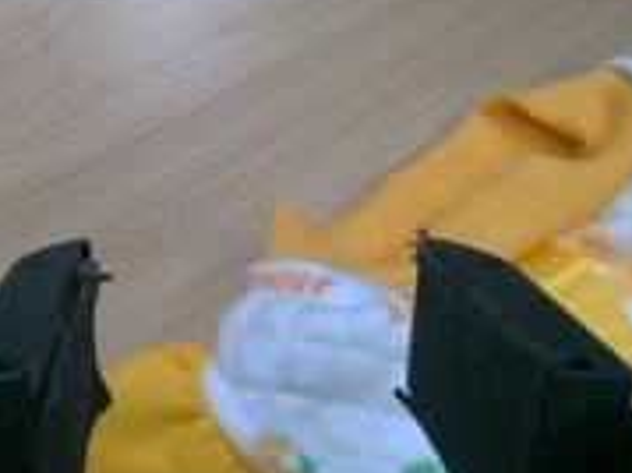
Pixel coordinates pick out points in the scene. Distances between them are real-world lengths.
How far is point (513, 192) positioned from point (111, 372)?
0.11 meters

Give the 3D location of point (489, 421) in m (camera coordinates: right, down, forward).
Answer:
(0.018, 0.020, 0.085)

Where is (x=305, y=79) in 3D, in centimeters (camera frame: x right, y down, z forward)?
(-0.5, -5.1, 25.6)

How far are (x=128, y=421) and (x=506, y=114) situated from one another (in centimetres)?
14.1

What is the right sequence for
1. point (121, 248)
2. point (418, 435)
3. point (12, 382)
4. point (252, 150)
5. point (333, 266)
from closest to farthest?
point (12, 382) < point (418, 435) < point (333, 266) < point (121, 248) < point (252, 150)

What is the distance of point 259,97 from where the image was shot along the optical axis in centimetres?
25.1

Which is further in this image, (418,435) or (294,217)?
(294,217)

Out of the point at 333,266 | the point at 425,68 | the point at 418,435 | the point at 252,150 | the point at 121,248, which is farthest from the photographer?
the point at 425,68

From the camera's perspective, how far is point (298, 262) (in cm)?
18.0

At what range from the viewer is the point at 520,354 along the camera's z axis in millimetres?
79

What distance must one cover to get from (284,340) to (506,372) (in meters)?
0.09

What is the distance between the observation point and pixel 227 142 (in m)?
0.24

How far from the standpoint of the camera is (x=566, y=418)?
0.248 feet

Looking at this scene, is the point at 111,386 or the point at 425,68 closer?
the point at 111,386

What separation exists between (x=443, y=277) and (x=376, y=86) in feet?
0.55

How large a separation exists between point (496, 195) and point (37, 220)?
0.13 metres

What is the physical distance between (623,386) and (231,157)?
173 millimetres

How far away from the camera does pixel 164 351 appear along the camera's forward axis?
0.555 feet

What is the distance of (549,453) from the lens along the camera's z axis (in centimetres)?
7.7

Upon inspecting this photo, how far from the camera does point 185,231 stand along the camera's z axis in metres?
0.22

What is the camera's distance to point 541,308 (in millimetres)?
87

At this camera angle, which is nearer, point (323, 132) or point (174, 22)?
point (323, 132)

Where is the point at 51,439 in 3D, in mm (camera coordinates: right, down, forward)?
(-26, 20, 73)
